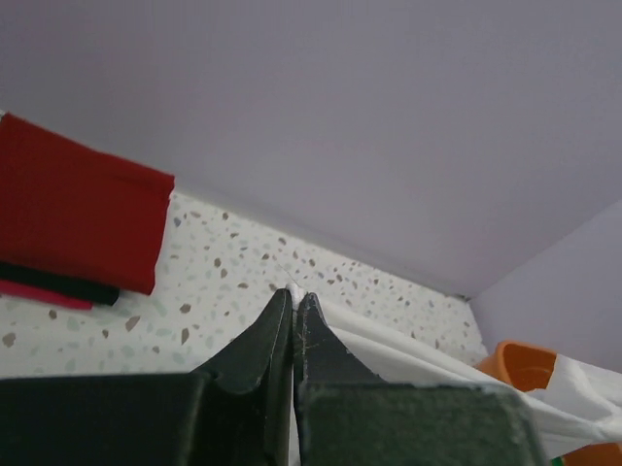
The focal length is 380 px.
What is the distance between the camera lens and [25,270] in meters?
0.44

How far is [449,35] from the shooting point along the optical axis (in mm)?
556

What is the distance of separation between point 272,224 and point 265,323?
70.8cm

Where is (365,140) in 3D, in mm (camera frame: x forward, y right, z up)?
(683, 88, 173)

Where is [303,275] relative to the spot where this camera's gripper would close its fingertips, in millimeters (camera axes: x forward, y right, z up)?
(618, -19, -54)

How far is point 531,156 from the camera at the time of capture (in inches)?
28.89

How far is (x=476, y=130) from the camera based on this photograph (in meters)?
0.68

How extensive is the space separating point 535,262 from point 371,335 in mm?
956

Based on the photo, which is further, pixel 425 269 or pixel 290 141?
pixel 425 269

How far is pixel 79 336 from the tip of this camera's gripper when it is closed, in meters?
0.45

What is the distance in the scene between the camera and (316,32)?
21.47 inches

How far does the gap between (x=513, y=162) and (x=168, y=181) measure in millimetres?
645

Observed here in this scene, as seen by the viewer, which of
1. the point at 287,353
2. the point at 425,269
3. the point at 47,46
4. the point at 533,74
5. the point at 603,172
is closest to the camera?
the point at 287,353

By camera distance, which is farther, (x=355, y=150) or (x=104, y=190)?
(x=355, y=150)

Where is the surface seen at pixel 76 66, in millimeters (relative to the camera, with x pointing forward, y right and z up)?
(566, -364, 257)

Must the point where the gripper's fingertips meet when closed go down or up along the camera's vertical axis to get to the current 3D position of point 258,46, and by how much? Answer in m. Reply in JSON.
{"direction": "up", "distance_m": 0.305}

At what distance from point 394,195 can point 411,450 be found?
2.543 feet

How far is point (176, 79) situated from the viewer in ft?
1.93

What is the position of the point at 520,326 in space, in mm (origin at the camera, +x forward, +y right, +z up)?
(955, 516, -230)

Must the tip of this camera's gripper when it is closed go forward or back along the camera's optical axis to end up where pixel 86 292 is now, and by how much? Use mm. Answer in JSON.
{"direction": "forward", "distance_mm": 322}

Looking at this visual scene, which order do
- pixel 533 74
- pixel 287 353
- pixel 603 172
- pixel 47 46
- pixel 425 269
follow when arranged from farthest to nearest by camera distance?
pixel 425 269 > pixel 603 172 > pixel 533 74 > pixel 47 46 > pixel 287 353

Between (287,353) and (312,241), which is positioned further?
(312,241)

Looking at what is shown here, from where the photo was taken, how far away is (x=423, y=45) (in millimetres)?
565

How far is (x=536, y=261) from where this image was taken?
3.193 ft

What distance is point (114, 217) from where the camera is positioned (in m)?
0.53

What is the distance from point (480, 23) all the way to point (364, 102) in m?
0.20

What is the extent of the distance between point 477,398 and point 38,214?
56.5 centimetres
